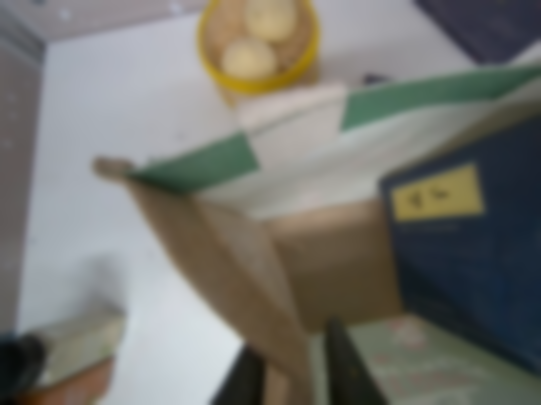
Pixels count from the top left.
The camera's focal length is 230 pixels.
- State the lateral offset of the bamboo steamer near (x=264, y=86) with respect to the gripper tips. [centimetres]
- Estimate: 3.9 cm left.
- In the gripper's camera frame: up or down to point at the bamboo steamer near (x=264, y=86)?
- Up.
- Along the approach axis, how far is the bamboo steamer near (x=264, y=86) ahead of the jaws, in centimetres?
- Approx. 25.4 cm.
